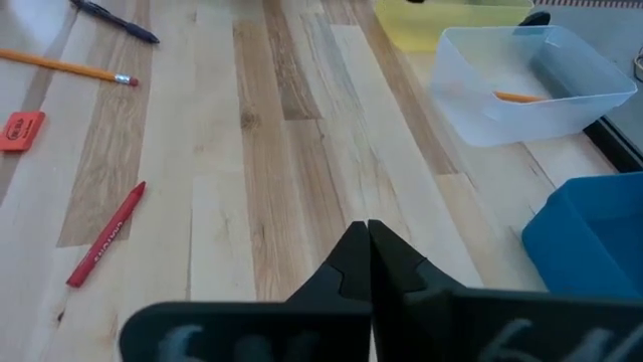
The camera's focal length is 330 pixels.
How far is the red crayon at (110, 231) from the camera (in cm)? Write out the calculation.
Actual span ≈ 8.6 cm
Opposite edges: (71, 286), (145, 183)
Span in the image = √((145 − 71)² + (286 − 183)²) = 127 px
Depth = focal length × actual span / span in the image = 330 × 8.6 / 127 = 22.3 cm
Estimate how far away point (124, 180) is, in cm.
26.6
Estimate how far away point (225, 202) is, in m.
0.268
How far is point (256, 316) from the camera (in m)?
0.034
